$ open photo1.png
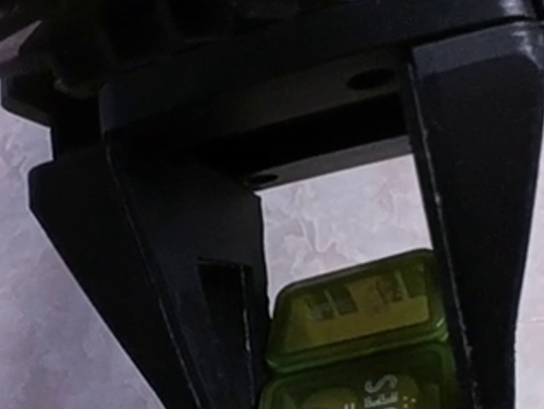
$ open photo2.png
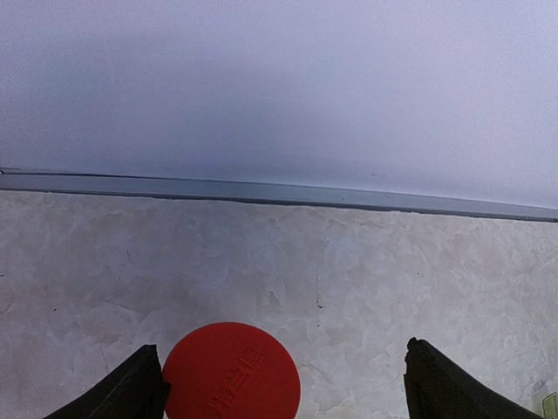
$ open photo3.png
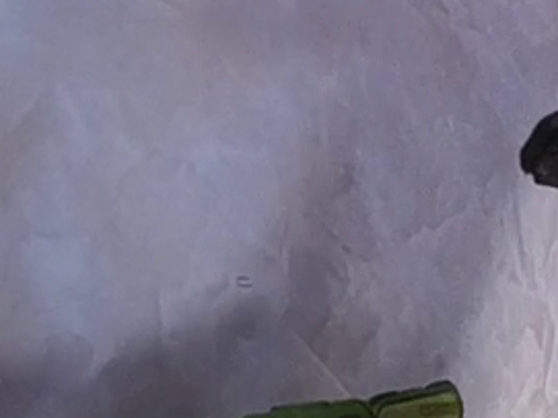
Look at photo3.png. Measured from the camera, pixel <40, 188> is 0.12 m away.
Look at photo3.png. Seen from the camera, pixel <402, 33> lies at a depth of 0.20 m.
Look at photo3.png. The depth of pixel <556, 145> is 0.11 m.
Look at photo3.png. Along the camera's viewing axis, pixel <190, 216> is 0.13 m out.
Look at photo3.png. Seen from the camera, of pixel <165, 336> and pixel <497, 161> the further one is pixel <497, 161>.
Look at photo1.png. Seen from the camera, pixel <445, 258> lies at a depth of 0.08 m.
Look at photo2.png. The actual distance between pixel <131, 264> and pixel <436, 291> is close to 0.27 m.
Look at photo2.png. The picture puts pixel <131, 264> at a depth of 0.22 m.
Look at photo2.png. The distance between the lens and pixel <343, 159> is 0.29 m.
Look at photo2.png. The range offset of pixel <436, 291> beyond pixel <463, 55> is 0.06 m.
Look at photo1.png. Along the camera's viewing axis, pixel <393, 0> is 0.08 m out.
